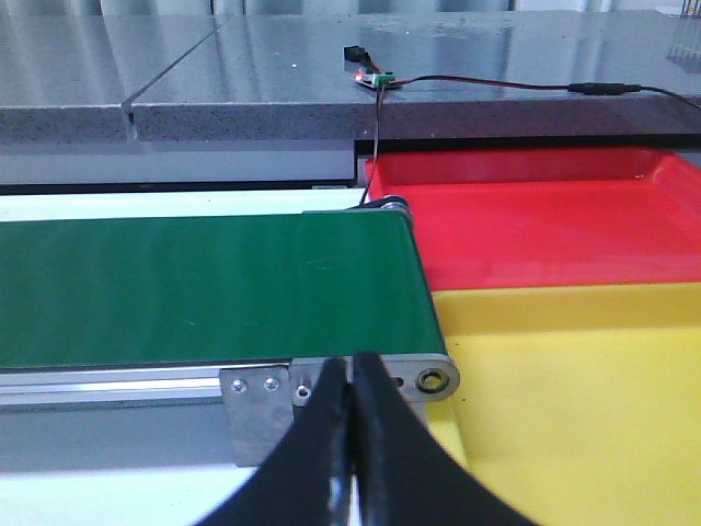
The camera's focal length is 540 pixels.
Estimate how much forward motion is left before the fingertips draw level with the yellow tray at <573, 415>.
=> Around 16.2 cm to go.
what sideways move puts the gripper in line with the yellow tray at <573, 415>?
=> Maybe 12.6 cm to the right.
